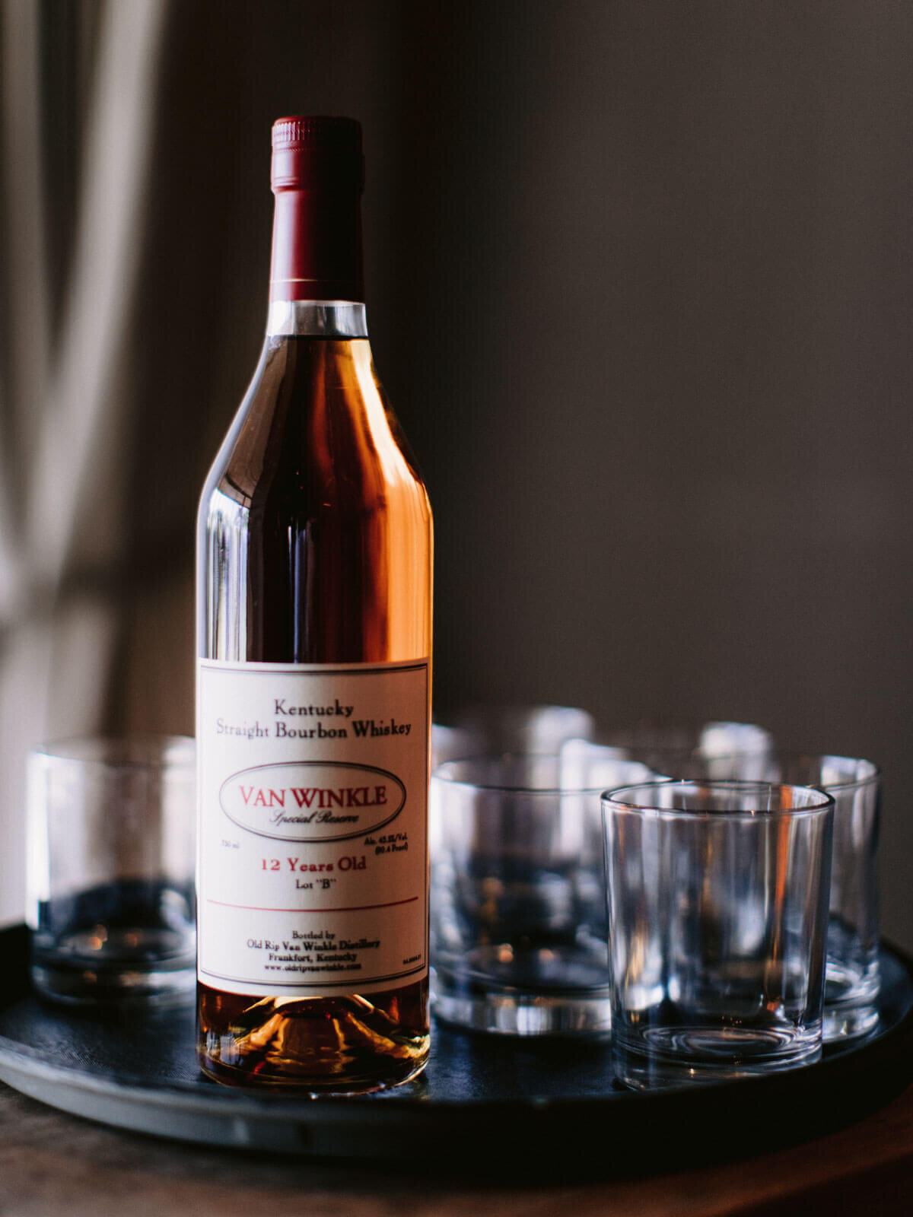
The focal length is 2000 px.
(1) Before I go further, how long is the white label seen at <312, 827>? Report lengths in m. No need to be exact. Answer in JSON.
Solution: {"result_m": 0.10}
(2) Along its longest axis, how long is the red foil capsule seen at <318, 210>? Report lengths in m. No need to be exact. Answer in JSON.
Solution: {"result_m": 0.06}
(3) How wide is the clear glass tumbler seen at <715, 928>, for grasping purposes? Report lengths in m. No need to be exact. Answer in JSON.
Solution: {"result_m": 0.07}
